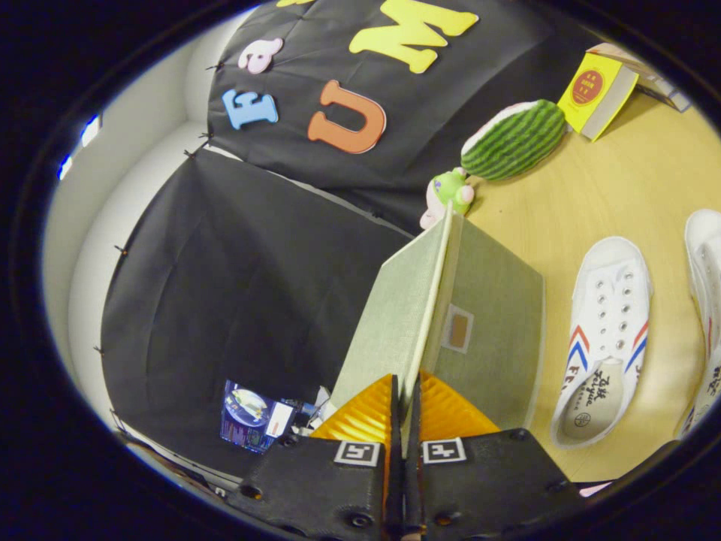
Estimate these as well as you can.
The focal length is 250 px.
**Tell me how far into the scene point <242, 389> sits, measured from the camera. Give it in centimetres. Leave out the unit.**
76.2

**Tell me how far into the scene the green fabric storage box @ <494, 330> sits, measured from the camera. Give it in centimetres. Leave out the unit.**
18.4

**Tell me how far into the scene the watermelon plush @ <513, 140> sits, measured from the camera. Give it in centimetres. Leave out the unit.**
34.2

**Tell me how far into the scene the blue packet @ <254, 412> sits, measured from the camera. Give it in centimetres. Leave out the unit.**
75.0

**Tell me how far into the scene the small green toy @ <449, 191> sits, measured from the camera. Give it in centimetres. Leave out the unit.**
56.5

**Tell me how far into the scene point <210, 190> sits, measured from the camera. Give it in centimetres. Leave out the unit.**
105.0

